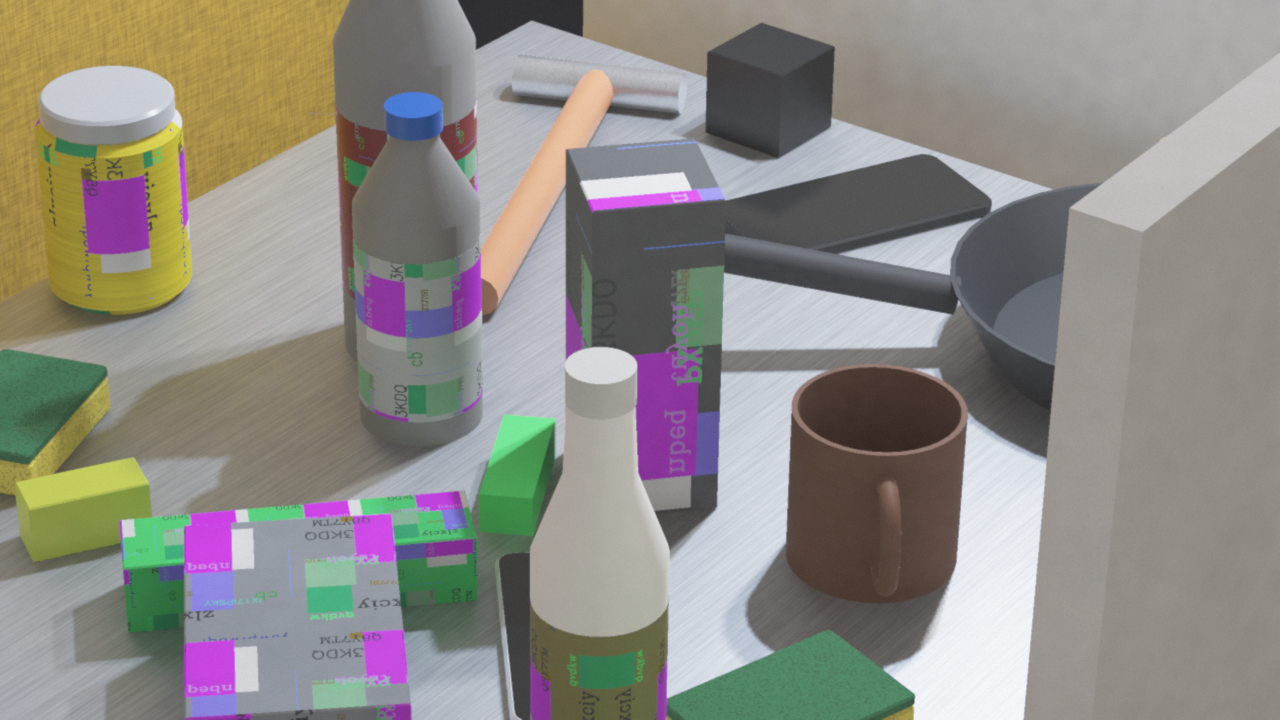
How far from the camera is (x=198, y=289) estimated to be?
1.841 m

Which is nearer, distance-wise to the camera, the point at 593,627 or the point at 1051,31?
the point at 593,627

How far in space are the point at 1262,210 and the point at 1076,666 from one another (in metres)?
0.127

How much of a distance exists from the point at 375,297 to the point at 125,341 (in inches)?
7.92

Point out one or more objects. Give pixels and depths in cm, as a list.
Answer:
- phone (859,206): 192.2 cm
- sponge (45,412): 166.9 cm

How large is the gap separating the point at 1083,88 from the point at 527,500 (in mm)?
574

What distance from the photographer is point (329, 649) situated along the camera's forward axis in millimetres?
1428

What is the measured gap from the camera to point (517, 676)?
1505mm

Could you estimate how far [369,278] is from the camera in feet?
5.431

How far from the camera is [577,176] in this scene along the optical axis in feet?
5.172

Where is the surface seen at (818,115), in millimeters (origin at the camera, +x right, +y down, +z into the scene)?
(113, -155, 2015)

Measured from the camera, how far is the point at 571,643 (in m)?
1.354

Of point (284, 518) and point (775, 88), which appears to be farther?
point (775, 88)

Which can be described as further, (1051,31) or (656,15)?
(656,15)

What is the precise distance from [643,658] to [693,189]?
0.960 ft

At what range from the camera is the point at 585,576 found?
1338mm

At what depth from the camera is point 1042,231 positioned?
185.7cm

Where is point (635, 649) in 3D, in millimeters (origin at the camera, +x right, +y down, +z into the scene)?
(-2, 124, 1358)
